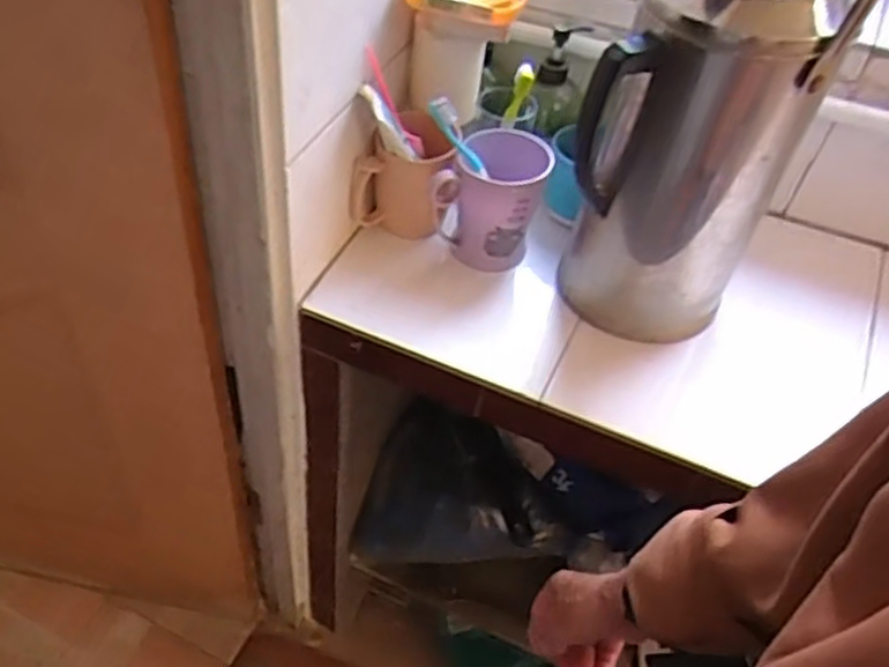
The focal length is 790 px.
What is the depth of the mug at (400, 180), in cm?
81.5
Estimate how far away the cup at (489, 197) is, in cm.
79.9
